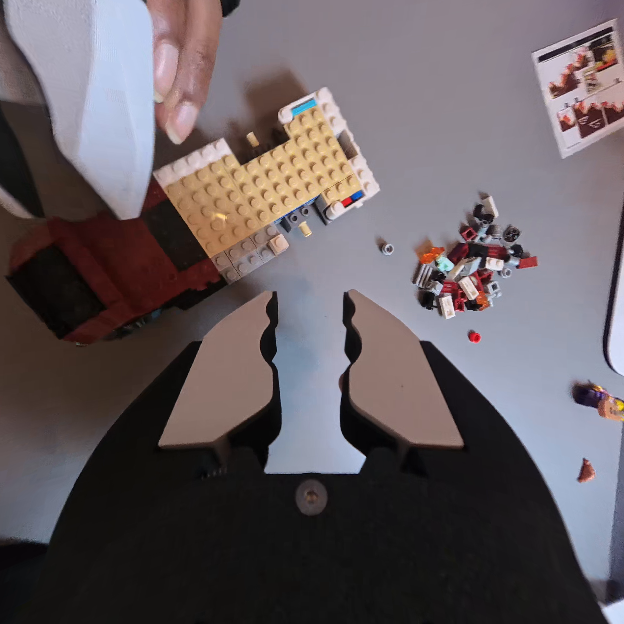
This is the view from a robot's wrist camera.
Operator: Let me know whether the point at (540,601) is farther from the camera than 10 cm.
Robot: No.
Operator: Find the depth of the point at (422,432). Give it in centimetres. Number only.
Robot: 6.5
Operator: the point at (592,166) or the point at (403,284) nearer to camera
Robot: point at (403,284)
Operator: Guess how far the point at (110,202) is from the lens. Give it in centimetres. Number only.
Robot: 8.3
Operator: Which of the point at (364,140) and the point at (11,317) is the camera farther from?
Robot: point at (364,140)
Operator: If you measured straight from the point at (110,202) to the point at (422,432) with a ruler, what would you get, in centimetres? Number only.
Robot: 11.2
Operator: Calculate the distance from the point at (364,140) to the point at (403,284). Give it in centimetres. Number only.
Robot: 10.0
